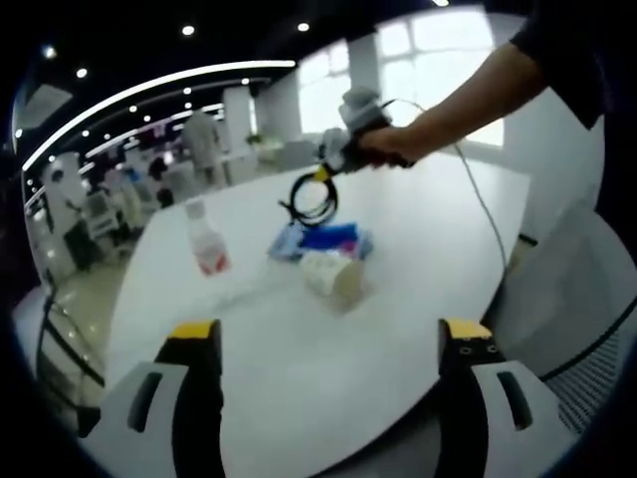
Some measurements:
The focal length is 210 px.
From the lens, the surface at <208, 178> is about 2.43 m away.
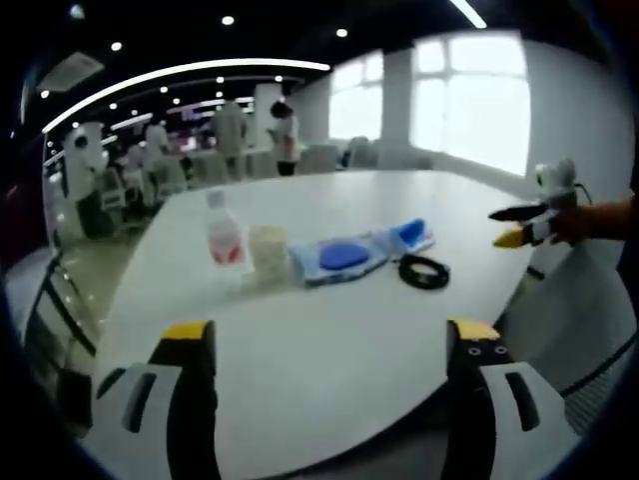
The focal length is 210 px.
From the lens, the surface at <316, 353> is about 0.24 m away.
